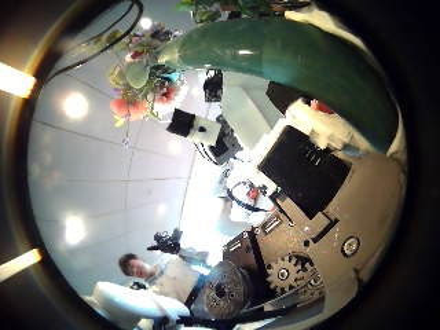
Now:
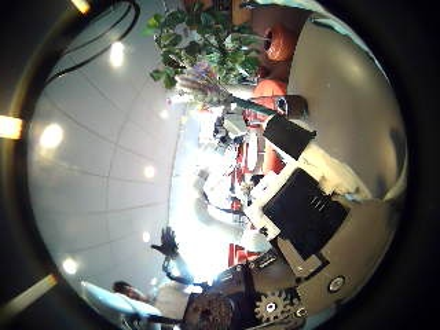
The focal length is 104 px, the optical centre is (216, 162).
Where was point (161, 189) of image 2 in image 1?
[184, 165]
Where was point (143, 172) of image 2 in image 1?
[169, 147]
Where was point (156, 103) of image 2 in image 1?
[187, 79]
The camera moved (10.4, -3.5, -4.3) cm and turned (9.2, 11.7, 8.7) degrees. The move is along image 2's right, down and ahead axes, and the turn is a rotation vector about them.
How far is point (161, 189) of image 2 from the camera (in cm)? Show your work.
Same point in image 1: (184, 165)
Lens distortion: too large to triangulate
Depth by eye ≈ 249.0 cm
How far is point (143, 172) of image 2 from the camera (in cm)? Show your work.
Same point in image 1: (169, 147)
Lens distortion: too large to triangulate
Depth by eye ≈ 194.8 cm
